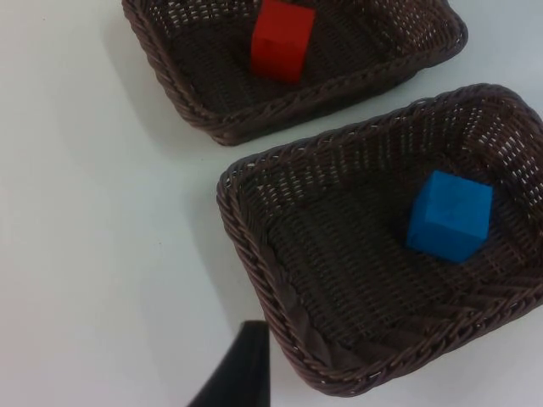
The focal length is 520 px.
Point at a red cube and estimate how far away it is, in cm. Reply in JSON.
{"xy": [282, 34], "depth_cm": 47.1}
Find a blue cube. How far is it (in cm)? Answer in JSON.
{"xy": [451, 209], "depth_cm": 40.6}
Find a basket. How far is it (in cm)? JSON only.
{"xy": [362, 309], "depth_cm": 41.3}
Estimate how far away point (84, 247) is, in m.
0.428
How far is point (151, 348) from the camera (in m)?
0.394
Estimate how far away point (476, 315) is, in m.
0.369
